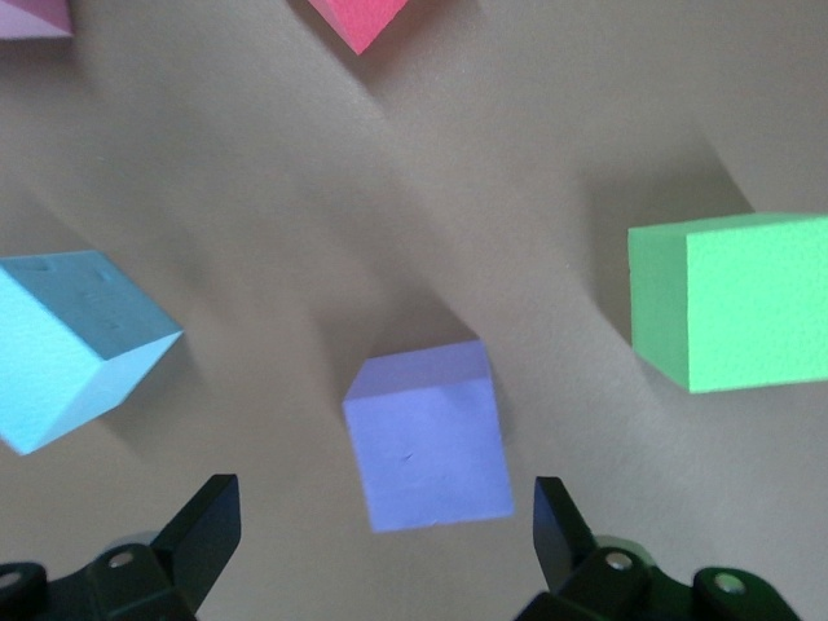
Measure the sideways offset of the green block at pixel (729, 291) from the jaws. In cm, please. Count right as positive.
+12.2

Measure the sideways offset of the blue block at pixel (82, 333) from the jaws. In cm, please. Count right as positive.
-12.8

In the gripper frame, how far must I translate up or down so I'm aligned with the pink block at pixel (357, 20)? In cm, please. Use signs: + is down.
-17.3

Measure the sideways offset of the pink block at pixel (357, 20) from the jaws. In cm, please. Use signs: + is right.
-1.3

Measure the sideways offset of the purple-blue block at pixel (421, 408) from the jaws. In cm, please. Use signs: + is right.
+1.1

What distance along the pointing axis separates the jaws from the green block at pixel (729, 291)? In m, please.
0.020

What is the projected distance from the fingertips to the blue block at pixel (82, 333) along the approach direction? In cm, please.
4.4

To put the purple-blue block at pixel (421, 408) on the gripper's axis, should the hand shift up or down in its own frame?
up

